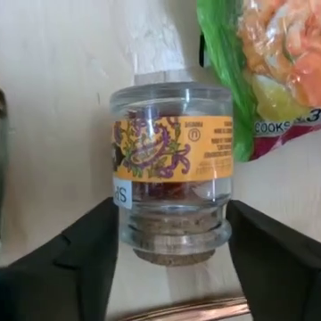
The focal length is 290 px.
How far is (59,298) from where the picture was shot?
5.0 centimetres

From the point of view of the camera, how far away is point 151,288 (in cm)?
12.8

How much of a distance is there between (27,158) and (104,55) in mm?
51

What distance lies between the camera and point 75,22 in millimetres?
113

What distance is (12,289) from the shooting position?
0.035 meters

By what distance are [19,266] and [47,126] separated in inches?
2.71

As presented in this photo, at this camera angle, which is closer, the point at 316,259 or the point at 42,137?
the point at 316,259

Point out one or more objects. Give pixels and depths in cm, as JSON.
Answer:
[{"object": "noodle packet", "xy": [308, 62], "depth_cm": 9.9}, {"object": "spice jar", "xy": [171, 169], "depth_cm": 8.4}]

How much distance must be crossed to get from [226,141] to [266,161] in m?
0.052

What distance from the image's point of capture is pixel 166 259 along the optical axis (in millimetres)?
86

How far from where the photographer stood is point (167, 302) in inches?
5.12

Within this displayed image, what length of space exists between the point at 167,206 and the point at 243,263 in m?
0.030

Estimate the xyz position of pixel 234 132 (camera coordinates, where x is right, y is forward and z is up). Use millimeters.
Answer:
(30, 117, 11)

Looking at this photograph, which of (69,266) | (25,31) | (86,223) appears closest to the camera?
(69,266)

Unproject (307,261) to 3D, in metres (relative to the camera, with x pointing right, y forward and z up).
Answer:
(0.031, 0.063, -0.022)

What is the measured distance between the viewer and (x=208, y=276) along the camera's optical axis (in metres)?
0.133

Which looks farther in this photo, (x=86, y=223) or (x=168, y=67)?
(x=168, y=67)

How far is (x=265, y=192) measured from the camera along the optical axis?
0.443 feet
